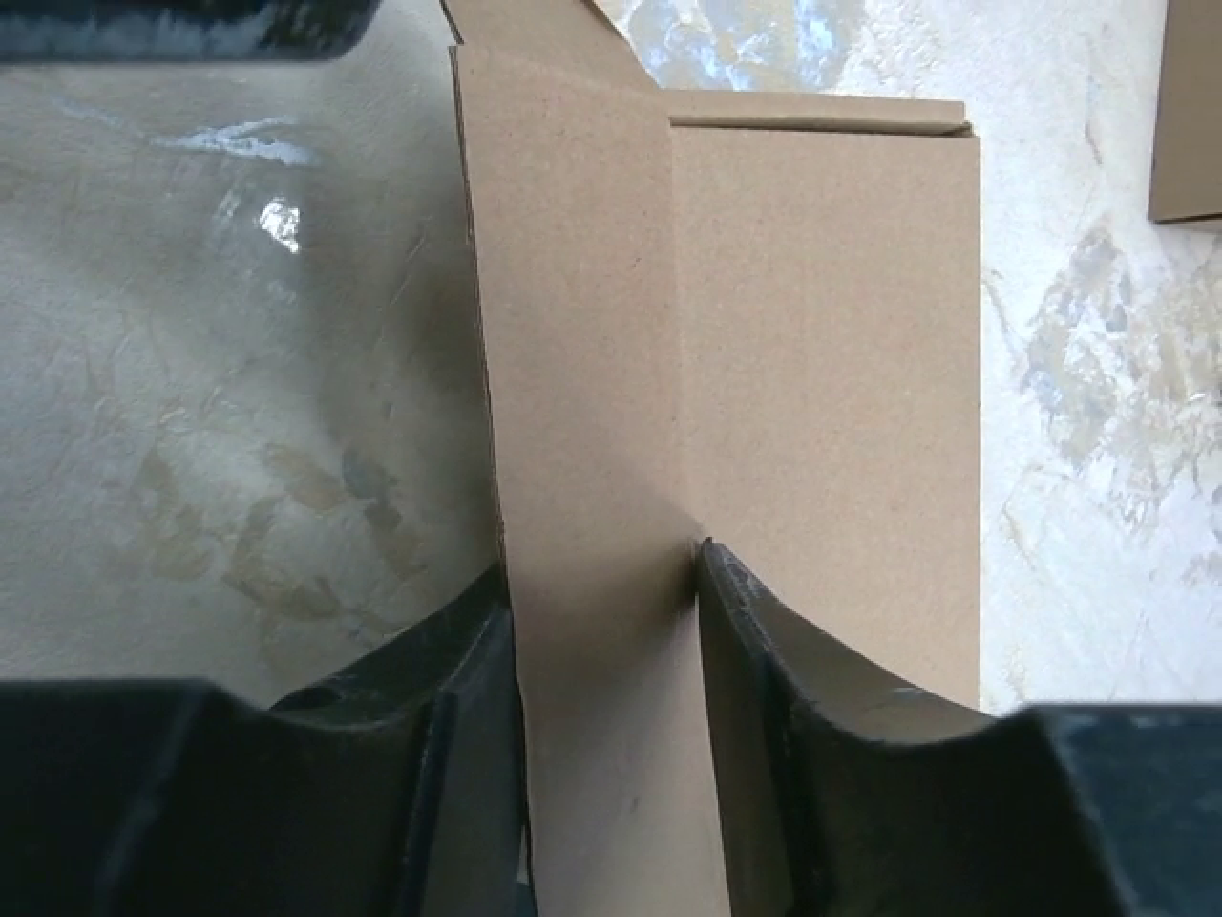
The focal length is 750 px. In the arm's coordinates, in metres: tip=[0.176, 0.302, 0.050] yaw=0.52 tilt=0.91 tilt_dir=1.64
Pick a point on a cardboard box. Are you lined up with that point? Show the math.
Cardboard box: pixel (732, 281)
Going straight down, the gripper lands at: (619, 560)
Gap right in the picture: about 0.019 m
Gap up in the picture: about 0.055 m
Picture right, in the arm's axes = (cos(yaw), sin(yaw)) = (cos(0.52), sin(0.52)) = (0.868, 0.497)
Picture up, in the arm's axes = (-sin(yaw), cos(yaw)) = (-0.497, 0.868)
Move = gap right * picture right + gap up * picture up = 0.019 * (0.868, 0.497) + 0.055 * (-0.497, 0.868) = (-0.011, 0.057) m
New position = tip + move = (0.176, 0.302) + (-0.011, 0.057) = (0.165, 0.359) m
Length of the move = sqrt((-0.011)^2 + 0.057^2) = 0.058 m
Lined up (within 0.02 m)? 0.058 >= 0.02, so no
